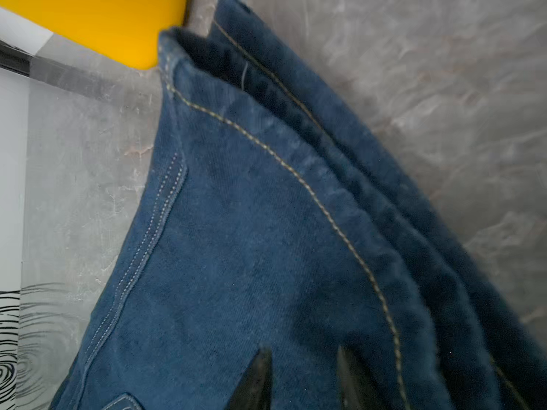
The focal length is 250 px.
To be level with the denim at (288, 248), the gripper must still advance 2.5 cm.
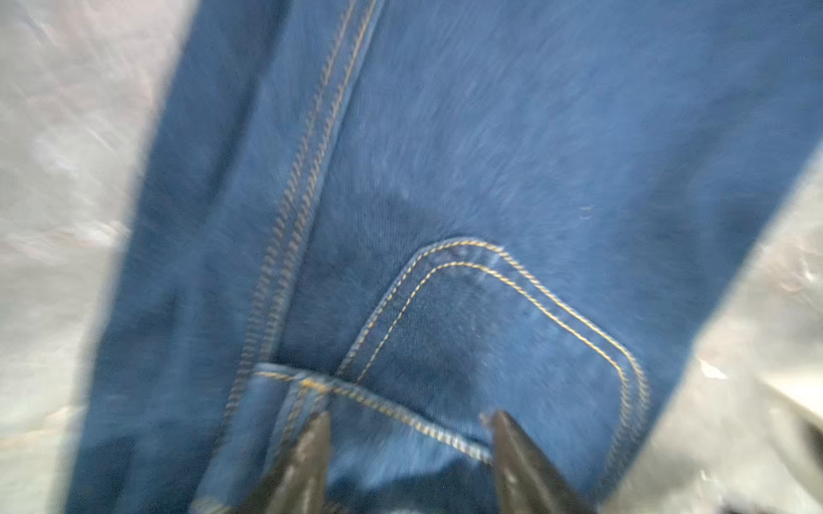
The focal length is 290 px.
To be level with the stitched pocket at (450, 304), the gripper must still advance 4.1 cm.
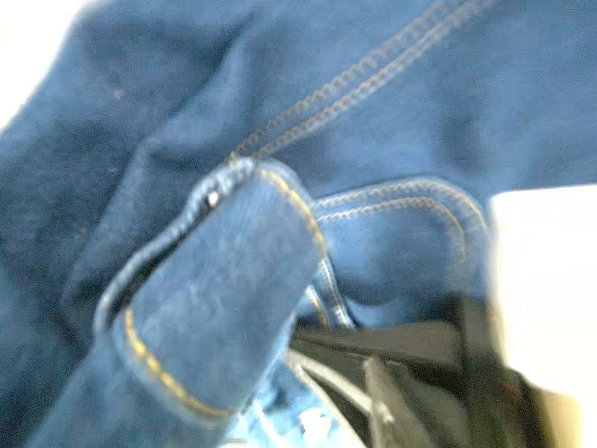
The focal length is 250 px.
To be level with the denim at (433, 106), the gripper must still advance 2.9 cm.
